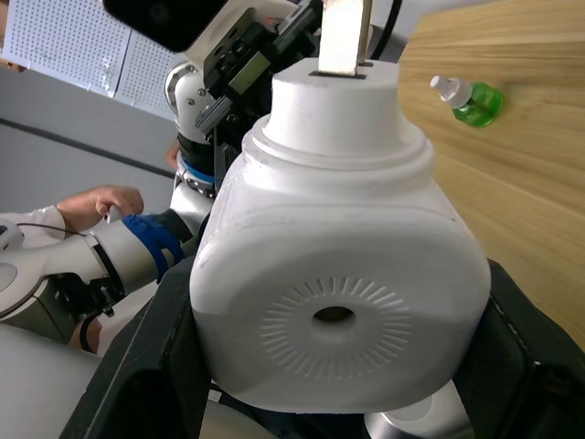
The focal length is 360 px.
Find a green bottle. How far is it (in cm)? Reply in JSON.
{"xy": [476, 102], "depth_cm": 37.9}
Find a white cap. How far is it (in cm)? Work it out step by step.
Location: (455, 91)
Opposite edges: (431, 80), (469, 99)
Span in pixels = √((469 - 431)² + (99 - 80)²) = 42 px
Physical span ≈ 4.6 cm
Distance = focal length × physical span / span in pixels = 360 × 4.6 / 42 = 39.4 cm
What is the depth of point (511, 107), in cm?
37.1
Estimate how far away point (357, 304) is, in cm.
6.7
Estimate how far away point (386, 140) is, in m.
0.06
